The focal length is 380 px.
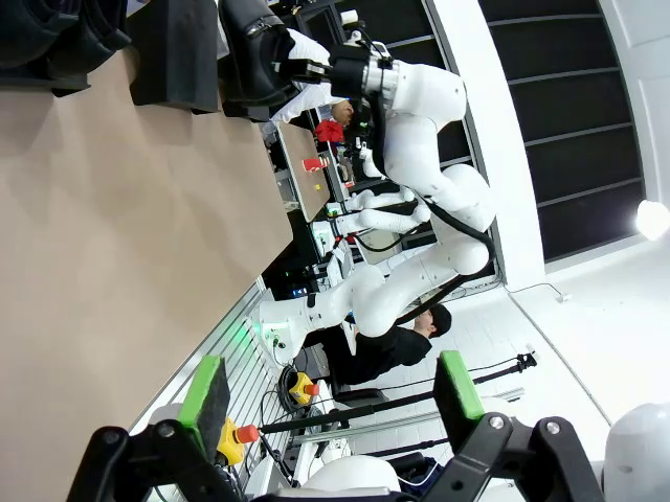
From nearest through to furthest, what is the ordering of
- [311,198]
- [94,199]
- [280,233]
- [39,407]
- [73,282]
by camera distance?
[39,407], [73,282], [94,199], [280,233], [311,198]

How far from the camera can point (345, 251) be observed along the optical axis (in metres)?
2.873

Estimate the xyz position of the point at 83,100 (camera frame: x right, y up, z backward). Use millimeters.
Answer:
(-327, 204, -390)

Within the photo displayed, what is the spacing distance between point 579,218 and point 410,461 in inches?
141.34

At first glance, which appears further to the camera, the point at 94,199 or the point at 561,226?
the point at 561,226

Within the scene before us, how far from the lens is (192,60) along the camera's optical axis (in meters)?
0.569

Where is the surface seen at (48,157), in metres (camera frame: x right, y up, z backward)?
(-0.314, 0.109, -0.324)

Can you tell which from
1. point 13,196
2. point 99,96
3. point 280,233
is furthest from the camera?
point 280,233

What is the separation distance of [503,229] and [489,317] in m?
1.016

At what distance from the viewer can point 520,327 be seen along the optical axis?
3281mm

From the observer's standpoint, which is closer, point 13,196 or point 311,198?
point 13,196

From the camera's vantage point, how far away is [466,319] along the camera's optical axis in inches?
148.36

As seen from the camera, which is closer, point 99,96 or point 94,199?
point 94,199

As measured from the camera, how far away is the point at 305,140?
8.469ft

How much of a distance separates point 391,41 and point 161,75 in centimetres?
407.9

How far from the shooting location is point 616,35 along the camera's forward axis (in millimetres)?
2943

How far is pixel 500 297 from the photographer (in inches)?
153.24

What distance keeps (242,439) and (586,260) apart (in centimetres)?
449.7

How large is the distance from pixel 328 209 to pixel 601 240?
3.442 metres

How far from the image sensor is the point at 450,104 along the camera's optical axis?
22.97 inches

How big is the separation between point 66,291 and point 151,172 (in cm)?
27.0

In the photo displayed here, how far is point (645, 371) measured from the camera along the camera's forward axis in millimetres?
2075

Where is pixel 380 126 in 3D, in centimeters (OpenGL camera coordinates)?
(8.0, 22.6, -62.7)
